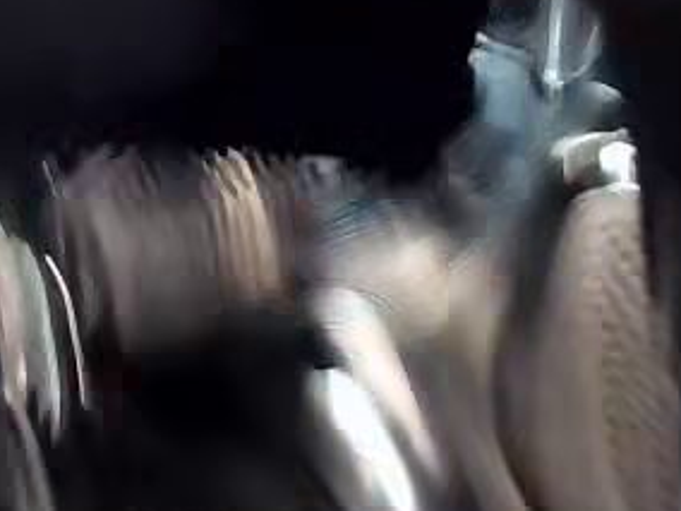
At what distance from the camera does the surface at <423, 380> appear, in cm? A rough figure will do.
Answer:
9cm
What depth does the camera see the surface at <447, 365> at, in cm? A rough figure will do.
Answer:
9cm
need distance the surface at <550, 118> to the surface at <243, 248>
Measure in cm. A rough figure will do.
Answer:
4cm
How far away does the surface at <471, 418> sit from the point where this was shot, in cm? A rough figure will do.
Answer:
9cm
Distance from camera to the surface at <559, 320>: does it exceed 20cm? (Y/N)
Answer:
N
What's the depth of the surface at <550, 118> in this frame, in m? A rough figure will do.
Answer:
0.10m
